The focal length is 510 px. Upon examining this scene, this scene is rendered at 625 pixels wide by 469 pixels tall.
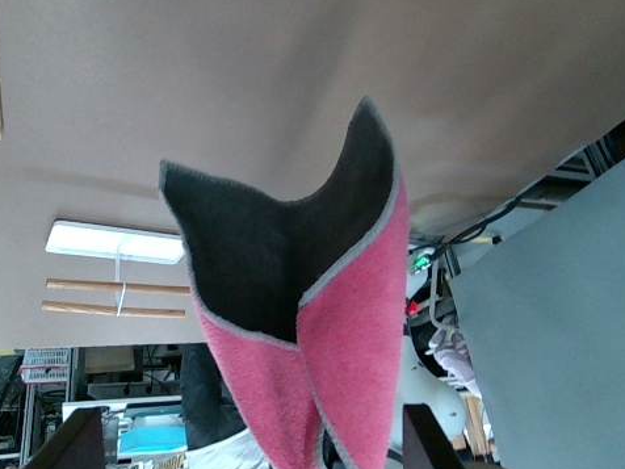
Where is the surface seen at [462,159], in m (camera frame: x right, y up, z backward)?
(0.236, 0.118, -0.809)

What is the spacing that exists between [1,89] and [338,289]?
0.488 m

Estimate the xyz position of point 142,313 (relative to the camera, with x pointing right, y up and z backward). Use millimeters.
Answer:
(-387, -179, -1139)

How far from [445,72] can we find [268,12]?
23.8 cm

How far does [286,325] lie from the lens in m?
0.271

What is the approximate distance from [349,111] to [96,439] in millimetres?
568

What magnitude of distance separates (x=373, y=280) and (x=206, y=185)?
0.355 feet

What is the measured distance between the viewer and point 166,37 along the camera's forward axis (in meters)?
0.507

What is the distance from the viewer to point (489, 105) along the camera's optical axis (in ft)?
2.281

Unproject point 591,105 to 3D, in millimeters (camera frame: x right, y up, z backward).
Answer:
(394, 182, -731)

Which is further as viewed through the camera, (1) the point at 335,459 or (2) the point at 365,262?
(1) the point at 335,459

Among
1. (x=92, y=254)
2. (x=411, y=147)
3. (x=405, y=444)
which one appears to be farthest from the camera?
(x=92, y=254)

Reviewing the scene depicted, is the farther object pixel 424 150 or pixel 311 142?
pixel 424 150

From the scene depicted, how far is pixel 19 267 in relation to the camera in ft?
2.968

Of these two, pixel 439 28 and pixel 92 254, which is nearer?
pixel 439 28

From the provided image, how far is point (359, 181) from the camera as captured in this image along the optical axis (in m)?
0.264

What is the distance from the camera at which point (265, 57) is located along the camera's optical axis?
55.5cm

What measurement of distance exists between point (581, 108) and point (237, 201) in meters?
0.640

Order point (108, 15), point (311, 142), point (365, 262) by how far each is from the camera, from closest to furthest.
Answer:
point (365, 262)
point (108, 15)
point (311, 142)

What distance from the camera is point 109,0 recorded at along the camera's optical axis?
1.512 feet

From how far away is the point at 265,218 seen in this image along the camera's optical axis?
11.28 inches

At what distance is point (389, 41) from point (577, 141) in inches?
16.70

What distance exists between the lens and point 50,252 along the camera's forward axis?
2.869 feet
